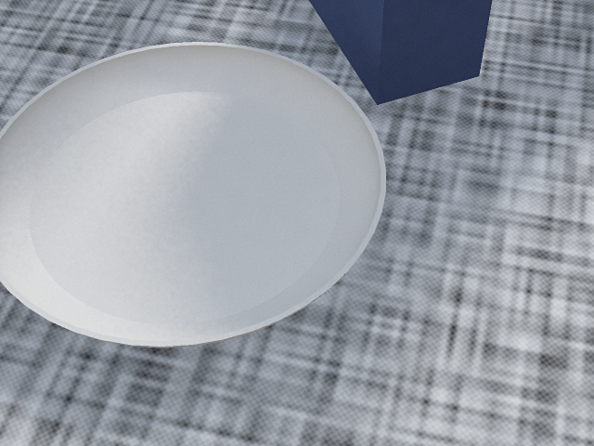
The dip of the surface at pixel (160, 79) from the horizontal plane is 32 degrees.
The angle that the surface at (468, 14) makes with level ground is 90 degrees.
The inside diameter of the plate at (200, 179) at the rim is 13.3 cm.
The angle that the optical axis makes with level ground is 50 degrees.
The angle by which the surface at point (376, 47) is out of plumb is 0 degrees.
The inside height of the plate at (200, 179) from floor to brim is 1.1 cm.
